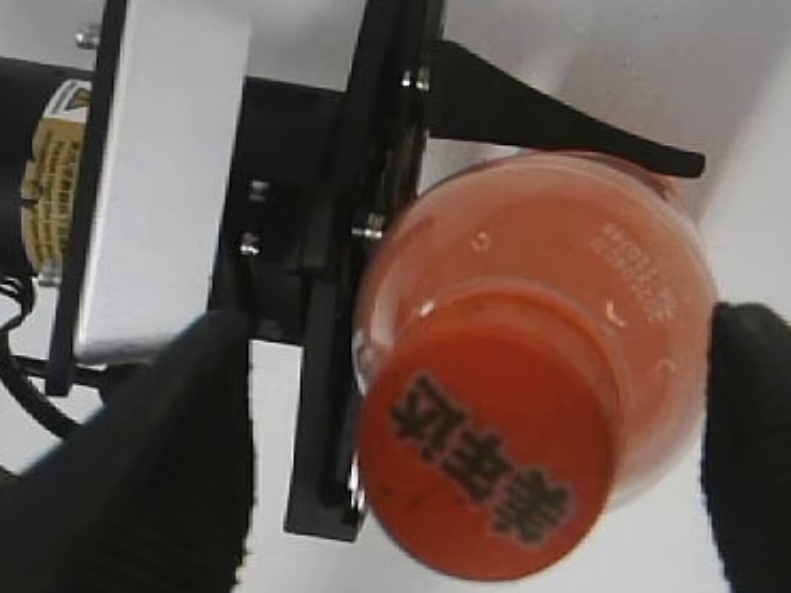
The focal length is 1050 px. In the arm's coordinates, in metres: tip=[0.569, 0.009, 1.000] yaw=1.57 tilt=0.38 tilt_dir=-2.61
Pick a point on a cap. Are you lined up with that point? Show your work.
Cap: pixel (491, 476)
Going straight down, the gripper lands at: (481, 388)
Offset right in the picture: about 0.003 m
Offset up in the picture: about -0.007 m
Picture right, in the arm's axes = (cos(yaw), sin(yaw)) = (cos(1.57), sin(1.57)) = (0.001, 1.000)
Picture up, in the arm's axes = (-sin(yaw), cos(yaw)) = (-1.000, 0.001)
Move = offset right * picture right + offset up * picture up = 0.003 * (0.001, 1.000) + (-0.007) * (-1.000, 0.001) = (0.007, 0.003) m
Goal = tip + move = (0.569, 0.009) + (0.007, 0.003) = (0.576, 0.012) m
Distance to move = sqrt(0.007^2 + 0.003^2) = 0.008 m
Lined up (within 0.02 m)? 0.008 < 0.02, so yes
